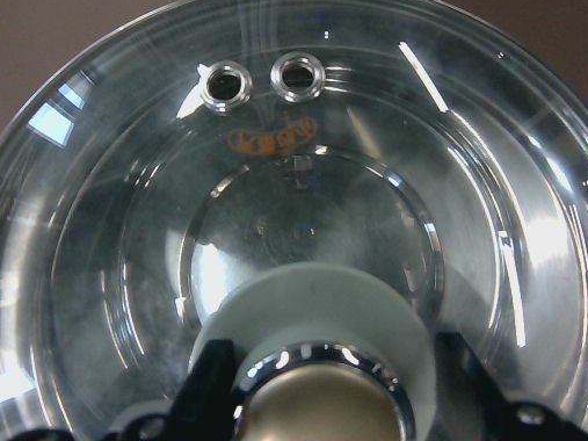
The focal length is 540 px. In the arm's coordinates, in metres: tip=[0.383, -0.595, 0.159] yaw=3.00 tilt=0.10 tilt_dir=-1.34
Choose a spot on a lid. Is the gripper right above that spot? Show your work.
Lid: pixel (255, 128)
Spot straight below the gripper: (330, 360)
Offset right in the picture ≈ -0.029 m
Offset up in the picture ≈ 0.075 m
Picture right, in the arm's axes = (cos(yaw), sin(yaw)) = (cos(3.00), sin(3.00)) = (-0.990, 0.141)
Picture up, in the arm's axes = (-sin(yaw), cos(yaw)) = (-0.141, -0.990)
Move = offset right × picture right + offset up × picture up = -0.029 × (-0.990, 0.141) + 0.075 × (-0.141, -0.990) = (0.018, -0.078) m
New position = tip + move = (0.383, -0.595) + (0.018, -0.078) = (0.401, -0.673) m
Length of the move = √(0.018² + (-0.078)²) = 0.080 m
Lined up (within 0.02 m)? 0.080 ≥ 0.02, so no
